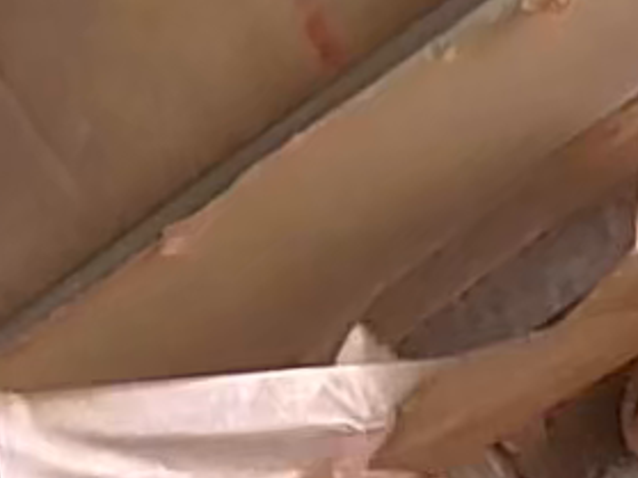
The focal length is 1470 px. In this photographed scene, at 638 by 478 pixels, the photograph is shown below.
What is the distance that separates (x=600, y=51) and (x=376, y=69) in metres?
0.079

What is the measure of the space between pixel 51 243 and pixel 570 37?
0.207 metres

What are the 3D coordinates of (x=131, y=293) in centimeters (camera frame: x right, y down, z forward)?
(-6.5, 1.9, 51.0)

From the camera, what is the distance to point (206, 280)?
1.692 feet

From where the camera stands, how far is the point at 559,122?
51.7cm

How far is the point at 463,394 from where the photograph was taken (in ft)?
1.414

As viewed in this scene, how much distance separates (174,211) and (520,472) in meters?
0.882

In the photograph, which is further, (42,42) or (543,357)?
(42,42)

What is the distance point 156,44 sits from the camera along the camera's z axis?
0.552 metres

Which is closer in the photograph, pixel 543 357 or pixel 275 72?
pixel 543 357

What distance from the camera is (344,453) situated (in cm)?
42.9

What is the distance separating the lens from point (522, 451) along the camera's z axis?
1.338 m

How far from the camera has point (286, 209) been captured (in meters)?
0.515

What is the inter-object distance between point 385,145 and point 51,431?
18.3cm

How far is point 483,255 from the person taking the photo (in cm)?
52.8

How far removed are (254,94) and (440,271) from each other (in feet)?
0.323

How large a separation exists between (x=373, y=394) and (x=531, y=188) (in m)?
0.125

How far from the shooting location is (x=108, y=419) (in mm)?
389

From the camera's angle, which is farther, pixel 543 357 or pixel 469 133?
pixel 469 133

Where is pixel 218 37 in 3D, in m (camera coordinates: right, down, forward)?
(-0.038, -0.076, 0.552)

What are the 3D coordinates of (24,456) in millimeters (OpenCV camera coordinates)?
(-75, 55, 375)
